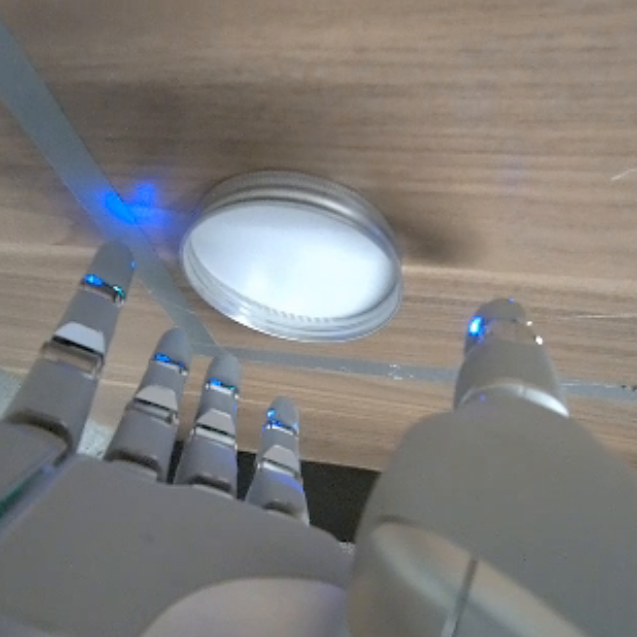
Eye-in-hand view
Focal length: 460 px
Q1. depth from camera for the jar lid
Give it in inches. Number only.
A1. 6.6

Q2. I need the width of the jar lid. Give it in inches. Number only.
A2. 3.1

